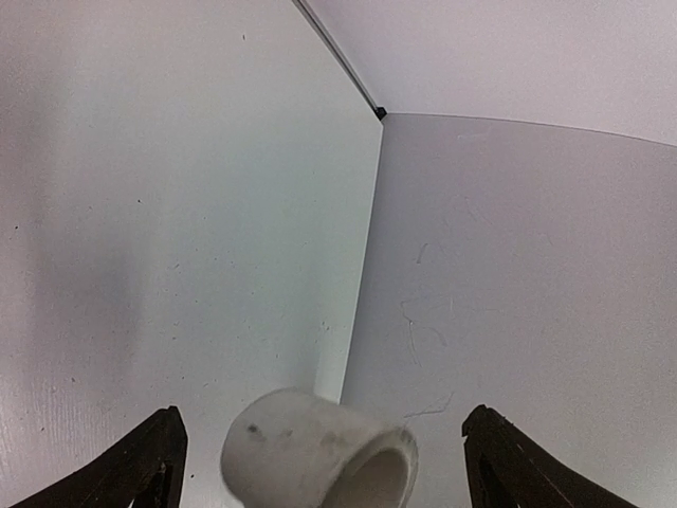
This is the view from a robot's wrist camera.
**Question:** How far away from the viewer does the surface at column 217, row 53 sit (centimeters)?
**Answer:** 28

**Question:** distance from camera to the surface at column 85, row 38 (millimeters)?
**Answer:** 167

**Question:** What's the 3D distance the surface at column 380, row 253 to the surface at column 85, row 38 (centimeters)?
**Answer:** 64

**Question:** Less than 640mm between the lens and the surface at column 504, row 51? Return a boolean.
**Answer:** True

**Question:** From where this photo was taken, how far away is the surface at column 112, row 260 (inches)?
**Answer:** 9

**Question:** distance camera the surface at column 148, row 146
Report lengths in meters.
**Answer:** 0.24

